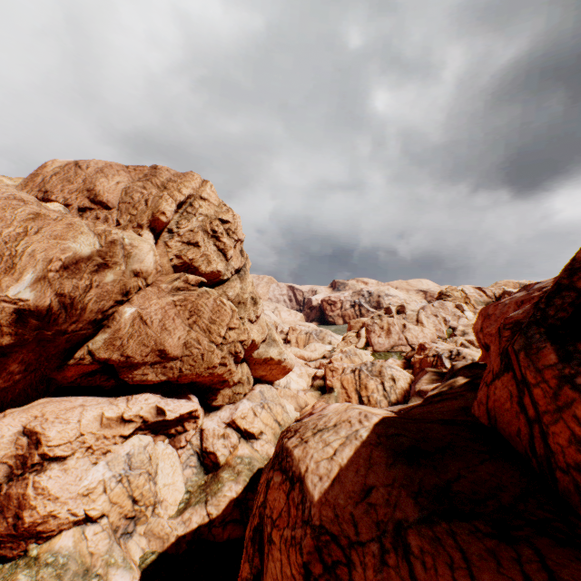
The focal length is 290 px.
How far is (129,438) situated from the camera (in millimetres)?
23422

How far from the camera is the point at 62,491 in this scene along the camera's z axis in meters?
18.3

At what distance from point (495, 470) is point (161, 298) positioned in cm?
2479

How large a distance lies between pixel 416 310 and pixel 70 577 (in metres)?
55.9

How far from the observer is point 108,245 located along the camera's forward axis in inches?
832

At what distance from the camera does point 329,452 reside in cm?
1139

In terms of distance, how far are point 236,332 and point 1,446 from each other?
17901mm

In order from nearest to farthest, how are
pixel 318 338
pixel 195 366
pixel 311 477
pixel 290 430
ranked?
pixel 311 477
pixel 290 430
pixel 195 366
pixel 318 338

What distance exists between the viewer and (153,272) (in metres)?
27.0

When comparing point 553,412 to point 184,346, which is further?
point 184,346

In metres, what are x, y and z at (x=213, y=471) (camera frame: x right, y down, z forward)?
(-7.44, 17.56, 28.17)

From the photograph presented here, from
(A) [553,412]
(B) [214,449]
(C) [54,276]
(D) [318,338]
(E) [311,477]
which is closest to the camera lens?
(A) [553,412]

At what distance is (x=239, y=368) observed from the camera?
3359 cm

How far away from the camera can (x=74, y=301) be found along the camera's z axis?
19.0 meters

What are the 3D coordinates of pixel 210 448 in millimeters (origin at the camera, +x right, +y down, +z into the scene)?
(-7904, 15584, 28578)

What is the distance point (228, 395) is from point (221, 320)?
1072cm

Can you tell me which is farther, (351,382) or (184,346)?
(351,382)

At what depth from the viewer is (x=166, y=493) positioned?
2500cm

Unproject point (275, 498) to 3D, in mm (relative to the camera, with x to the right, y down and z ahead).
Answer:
(-607, 8444, 11773)

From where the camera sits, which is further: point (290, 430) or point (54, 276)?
point (54, 276)

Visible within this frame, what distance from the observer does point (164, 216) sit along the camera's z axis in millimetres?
27672

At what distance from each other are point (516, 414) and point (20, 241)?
24848mm

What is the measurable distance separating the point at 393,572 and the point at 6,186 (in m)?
27.9
